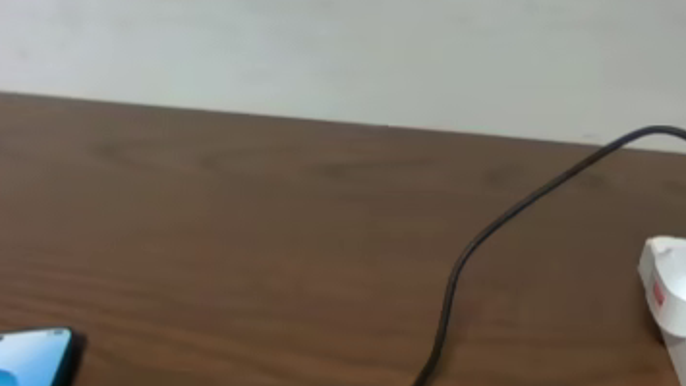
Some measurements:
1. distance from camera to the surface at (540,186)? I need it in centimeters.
48.8 cm.
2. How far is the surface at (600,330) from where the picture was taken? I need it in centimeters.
34.1 cm.
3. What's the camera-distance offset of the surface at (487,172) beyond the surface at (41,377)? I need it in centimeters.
19.7 cm.
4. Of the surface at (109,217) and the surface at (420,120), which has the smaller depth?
The surface at (109,217).
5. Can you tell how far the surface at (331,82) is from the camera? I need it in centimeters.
61.7 cm.
